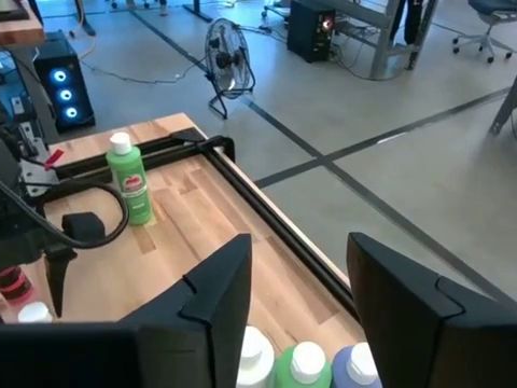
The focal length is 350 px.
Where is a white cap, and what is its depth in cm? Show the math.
Position in the image: (308, 364)
Endpoints: (292, 363), (324, 363)
Apparent span = 324 - 292 = 32 px
Physical span ≈ 2.7 cm
Depth = focal length · physical span / apparent span = 350 · 2.7 / 32 = 29.5 cm
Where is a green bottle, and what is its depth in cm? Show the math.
Position in the image: (123, 156)
Endpoints: (115, 183), (145, 173)
Apparent span = √((145 - 115)² + (183 - 173)²) = 32 px
Physical span ≈ 4.6 cm
Depth = focal length · physical span / apparent span = 350 · 4.6 / 32 = 50.3 cm
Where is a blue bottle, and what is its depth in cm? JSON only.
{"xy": [348, 361], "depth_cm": 30.1}
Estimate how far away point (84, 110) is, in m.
2.334
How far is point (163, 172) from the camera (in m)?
0.723
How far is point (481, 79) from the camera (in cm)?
359.1
